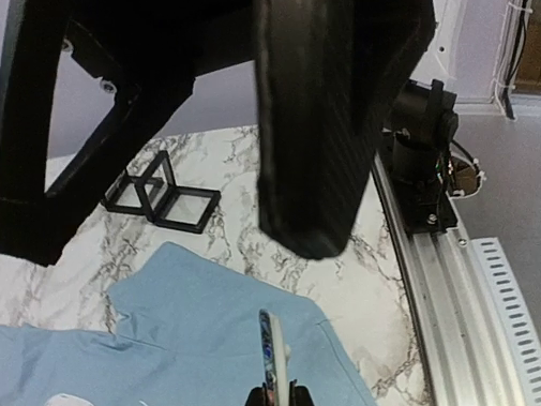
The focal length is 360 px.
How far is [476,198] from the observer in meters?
0.429

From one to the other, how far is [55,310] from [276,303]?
278mm

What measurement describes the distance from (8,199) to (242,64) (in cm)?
54.6

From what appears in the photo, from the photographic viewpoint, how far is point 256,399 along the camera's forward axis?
0.268 ft

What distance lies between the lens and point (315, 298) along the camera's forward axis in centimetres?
36.0

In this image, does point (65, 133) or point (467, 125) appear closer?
point (467, 125)

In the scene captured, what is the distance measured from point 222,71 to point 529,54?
8.288 ft

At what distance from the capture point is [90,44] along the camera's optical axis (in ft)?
0.268

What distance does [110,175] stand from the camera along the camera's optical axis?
0.082 m

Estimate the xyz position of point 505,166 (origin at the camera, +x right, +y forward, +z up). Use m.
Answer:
(0.352, 0.464, 0.057)

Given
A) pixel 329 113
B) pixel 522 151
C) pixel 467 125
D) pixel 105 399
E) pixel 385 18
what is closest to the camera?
pixel 329 113

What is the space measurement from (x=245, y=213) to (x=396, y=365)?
25.9 cm

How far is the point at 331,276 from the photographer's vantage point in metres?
0.375

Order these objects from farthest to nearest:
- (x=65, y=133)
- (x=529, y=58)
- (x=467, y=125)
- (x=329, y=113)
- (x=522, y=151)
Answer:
(x=529, y=58) → (x=65, y=133) → (x=467, y=125) → (x=522, y=151) → (x=329, y=113)

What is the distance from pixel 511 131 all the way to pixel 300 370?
52.8 centimetres

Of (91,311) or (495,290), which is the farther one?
(91,311)

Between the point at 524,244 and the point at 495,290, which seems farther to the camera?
the point at 524,244

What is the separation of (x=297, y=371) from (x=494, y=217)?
31.1 cm

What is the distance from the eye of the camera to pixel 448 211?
1.337 feet

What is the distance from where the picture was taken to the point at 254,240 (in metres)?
0.425

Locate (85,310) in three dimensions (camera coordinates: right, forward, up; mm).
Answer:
(-221, 379, -126)

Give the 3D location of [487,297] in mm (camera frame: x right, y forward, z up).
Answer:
(232, 328, -99)

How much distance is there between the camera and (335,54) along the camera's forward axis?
0.038 metres
